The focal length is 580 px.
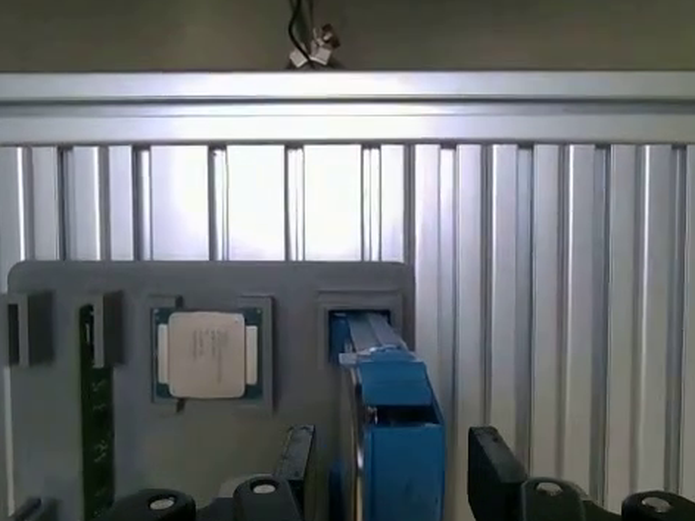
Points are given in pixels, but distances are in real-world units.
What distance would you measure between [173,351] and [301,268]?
0.074 metres

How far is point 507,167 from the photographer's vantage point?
0.979 ft

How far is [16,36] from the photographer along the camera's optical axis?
111.4 centimetres

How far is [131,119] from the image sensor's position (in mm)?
296

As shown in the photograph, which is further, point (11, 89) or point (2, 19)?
point (2, 19)

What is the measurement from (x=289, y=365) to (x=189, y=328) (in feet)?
0.174

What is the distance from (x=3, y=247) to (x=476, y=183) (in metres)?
0.246

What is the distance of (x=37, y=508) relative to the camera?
0.289m

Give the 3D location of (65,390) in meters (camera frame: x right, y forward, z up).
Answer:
(-0.144, 0.295, -0.067)

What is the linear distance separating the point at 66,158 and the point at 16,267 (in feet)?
0.201

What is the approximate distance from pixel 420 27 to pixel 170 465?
39.62 inches

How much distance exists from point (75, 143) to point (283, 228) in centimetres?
11.5

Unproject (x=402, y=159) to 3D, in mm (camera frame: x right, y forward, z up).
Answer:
(28, 298, 52)

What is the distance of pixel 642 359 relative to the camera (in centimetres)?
30.1

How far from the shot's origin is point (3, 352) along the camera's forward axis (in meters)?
0.270

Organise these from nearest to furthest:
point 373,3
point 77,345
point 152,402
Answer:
point 77,345
point 152,402
point 373,3

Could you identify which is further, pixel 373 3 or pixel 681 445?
pixel 373 3

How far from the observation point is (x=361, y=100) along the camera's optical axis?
29.7 cm

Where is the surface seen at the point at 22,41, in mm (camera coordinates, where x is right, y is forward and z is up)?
(-628, 1115, 423)

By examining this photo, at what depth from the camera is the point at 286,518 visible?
0.092 metres

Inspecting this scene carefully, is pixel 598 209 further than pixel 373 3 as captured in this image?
No

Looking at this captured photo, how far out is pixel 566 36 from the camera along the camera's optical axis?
43.58 inches

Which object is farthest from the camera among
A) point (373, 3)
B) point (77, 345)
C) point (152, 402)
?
point (373, 3)
